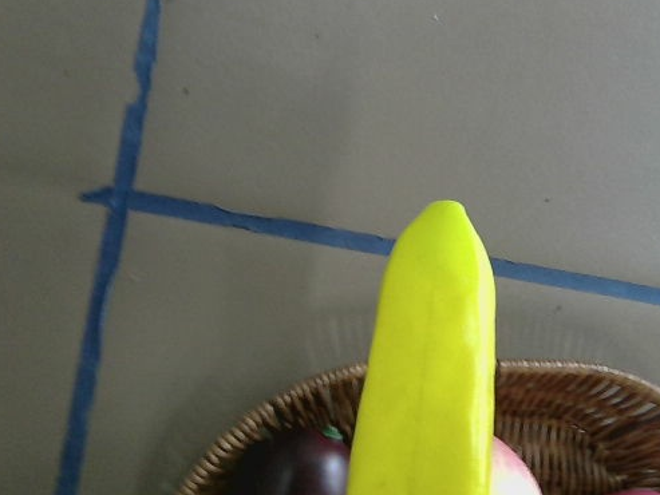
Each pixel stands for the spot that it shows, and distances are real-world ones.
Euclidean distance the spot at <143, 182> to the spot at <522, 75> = 22 centimetres.
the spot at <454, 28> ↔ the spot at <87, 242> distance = 22 centimetres.
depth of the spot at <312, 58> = 32 centimetres.
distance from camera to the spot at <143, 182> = 31 centimetres.
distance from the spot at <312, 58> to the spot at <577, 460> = 26 centimetres.
